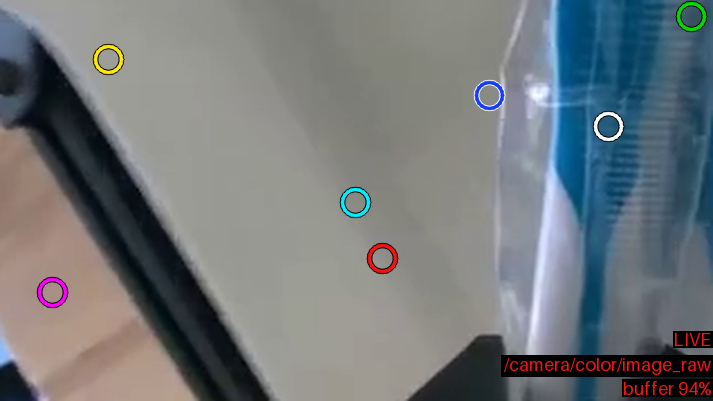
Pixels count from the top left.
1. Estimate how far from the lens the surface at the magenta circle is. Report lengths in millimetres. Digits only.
264
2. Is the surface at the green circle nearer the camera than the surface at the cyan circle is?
Yes
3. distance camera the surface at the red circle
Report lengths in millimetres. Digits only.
149
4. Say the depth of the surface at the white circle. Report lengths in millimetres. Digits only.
81
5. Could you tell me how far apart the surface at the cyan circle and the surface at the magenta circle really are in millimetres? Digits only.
154
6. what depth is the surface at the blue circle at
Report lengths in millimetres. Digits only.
142
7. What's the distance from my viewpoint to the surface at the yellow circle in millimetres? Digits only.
134
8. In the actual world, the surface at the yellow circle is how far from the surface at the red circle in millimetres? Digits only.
60
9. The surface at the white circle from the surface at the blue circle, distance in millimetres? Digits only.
63
